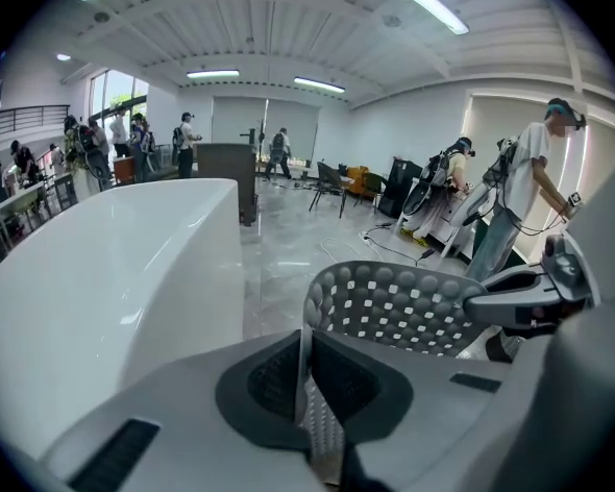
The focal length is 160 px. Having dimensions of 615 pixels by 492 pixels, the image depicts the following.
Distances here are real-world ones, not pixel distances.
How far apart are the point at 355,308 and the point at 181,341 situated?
0.703 ft

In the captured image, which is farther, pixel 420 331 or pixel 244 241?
pixel 244 241

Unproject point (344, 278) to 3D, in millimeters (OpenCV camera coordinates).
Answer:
(39, 35, 160)

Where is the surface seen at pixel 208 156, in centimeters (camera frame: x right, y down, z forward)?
(-79.4, -73.0, 106.4)

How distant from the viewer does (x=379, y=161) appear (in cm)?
334.5

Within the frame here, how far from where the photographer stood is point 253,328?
641 mm

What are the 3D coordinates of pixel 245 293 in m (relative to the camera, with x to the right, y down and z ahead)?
(-0.341, 0.259, 0.808)

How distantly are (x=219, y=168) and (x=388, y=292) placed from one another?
4.768 feet

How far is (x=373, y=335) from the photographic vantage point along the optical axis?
167mm

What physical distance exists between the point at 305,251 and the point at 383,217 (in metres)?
1.983

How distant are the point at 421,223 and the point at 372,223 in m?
0.688

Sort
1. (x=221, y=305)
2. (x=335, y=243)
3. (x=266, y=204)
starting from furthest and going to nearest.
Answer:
(x=266, y=204)
(x=335, y=243)
(x=221, y=305)

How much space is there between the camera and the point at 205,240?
255mm

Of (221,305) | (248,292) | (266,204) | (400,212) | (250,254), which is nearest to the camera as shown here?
(221,305)

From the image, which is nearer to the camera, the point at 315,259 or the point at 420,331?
the point at 420,331

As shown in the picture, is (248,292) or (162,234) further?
(248,292)

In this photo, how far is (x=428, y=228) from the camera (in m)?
1.785

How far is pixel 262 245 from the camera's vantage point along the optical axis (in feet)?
4.059

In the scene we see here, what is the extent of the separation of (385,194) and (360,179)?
769mm

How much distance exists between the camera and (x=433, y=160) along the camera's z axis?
150.8 centimetres

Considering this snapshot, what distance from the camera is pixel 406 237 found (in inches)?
77.68

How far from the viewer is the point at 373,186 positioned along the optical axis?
255.3 centimetres

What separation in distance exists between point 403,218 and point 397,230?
1.468 feet
